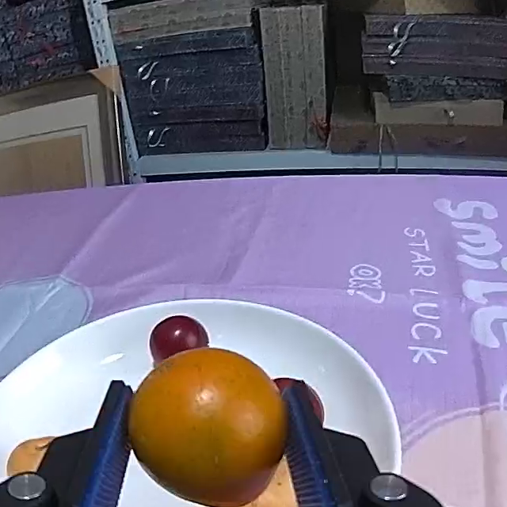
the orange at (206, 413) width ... 3.6 centimetres
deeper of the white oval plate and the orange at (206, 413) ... the white oval plate
